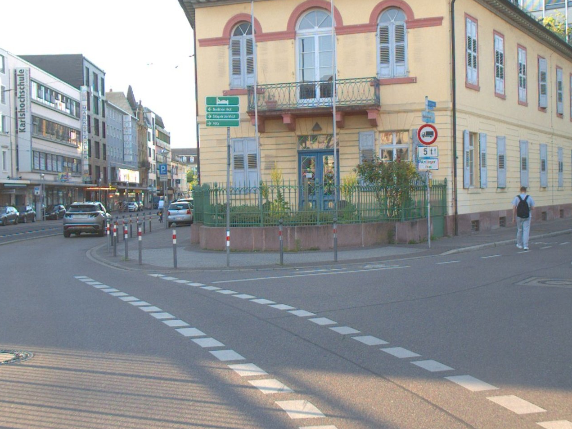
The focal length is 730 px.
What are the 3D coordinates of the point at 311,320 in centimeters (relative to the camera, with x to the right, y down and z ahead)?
(31, 125, 903)

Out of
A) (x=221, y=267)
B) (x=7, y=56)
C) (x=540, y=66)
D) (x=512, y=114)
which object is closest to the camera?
(x=221, y=267)

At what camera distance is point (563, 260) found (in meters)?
15.6

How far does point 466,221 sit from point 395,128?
13.9 ft

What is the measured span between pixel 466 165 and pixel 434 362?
68.2 ft

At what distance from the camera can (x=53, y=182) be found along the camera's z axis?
7912 centimetres

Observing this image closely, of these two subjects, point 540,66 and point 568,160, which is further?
point 568,160

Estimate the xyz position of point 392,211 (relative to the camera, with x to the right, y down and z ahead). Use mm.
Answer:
(3386, -81, 23049)

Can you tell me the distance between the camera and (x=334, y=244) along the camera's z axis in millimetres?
20180

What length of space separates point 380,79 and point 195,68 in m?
7.33

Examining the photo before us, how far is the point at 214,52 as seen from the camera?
27.7 m

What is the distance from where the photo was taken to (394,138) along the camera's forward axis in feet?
85.5

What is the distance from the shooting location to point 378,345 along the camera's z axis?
7529mm

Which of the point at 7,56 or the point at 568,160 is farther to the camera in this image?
the point at 7,56

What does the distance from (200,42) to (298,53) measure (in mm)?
3893

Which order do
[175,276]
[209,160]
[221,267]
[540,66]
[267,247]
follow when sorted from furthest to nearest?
[540,66], [209,160], [267,247], [221,267], [175,276]

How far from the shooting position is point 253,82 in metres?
27.3

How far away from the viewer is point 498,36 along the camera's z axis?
30.3 metres

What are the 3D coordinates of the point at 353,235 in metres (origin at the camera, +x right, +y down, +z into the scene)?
(1.90, 0.56, 20.55)

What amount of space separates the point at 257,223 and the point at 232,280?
7194 mm

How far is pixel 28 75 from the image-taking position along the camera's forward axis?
7286 cm

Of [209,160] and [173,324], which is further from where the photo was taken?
[209,160]

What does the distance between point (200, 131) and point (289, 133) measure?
141 inches
